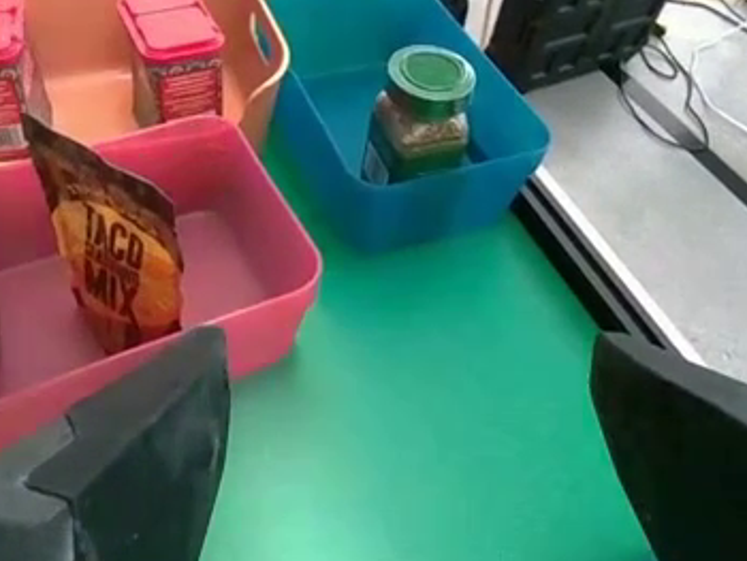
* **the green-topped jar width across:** 49 mm
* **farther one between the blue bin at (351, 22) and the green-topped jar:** The blue bin
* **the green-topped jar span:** 70 mm
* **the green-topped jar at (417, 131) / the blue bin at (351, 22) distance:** 179 mm
